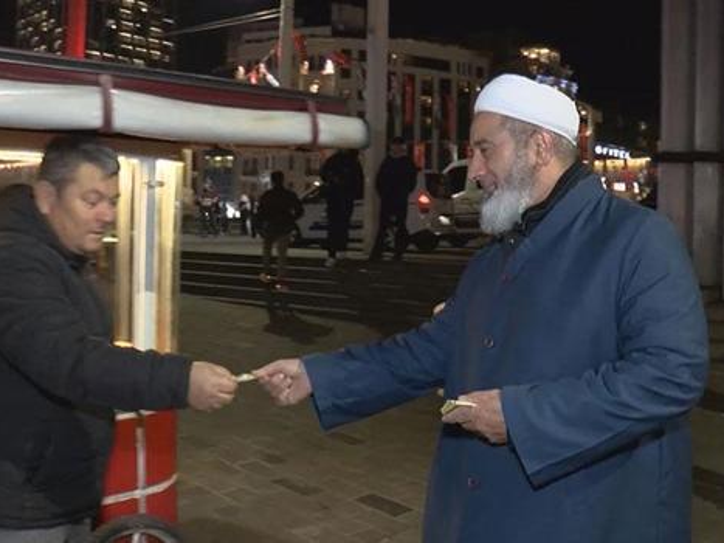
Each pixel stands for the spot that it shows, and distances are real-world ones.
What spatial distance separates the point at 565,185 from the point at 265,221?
11.4m

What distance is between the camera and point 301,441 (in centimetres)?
717

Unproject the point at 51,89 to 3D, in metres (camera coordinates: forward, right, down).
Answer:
(3.01, -0.99, -0.58)

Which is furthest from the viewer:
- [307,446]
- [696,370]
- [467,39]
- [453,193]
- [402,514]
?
[467,39]

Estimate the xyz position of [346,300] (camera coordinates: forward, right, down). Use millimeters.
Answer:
(13311, -219, 405)

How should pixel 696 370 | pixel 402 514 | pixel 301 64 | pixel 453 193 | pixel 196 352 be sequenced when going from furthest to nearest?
pixel 301 64 → pixel 453 193 → pixel 196 352 → pixel 402 514 → pixel 696 370

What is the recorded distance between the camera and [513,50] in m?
50.3

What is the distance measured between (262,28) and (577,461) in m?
41.3

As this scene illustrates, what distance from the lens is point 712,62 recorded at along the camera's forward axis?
34.1 ft

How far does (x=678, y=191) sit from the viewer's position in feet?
35.4

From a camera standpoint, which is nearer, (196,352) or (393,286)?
(196,352)

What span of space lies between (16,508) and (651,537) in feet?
5.23

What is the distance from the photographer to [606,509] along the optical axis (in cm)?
226

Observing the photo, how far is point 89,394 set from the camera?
2.28m

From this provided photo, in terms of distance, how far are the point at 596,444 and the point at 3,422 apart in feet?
4.73

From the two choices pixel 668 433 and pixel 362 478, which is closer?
pixel 668 433

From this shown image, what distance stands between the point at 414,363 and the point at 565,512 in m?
0.67

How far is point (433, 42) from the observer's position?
64.3 meters

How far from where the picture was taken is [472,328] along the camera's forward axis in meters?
2.49

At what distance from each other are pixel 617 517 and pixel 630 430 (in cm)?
26

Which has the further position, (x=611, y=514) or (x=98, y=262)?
(x=98, y=262)

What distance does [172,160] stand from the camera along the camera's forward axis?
13.3 feet

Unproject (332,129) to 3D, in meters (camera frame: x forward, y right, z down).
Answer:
(3.85, -0.12, -0.58)
